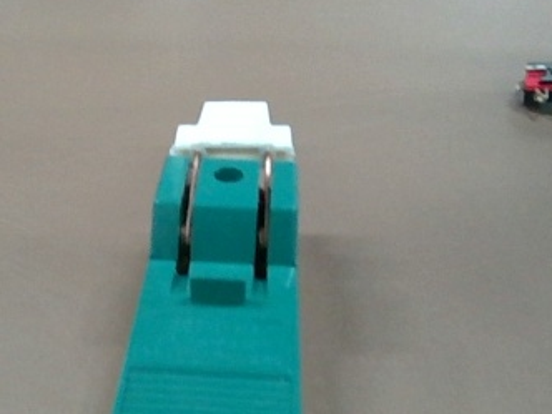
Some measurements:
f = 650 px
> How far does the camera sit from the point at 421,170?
Depth: 30.3 cm.
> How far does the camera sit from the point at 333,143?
Depth: 32.0 cm.
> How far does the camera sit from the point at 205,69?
Depth: 39.0 cm.
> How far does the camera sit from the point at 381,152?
Depth: 31.5 cm.
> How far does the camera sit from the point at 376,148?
Depth: 31.8 cm.
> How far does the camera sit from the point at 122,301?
Depth: 21.4 cm.
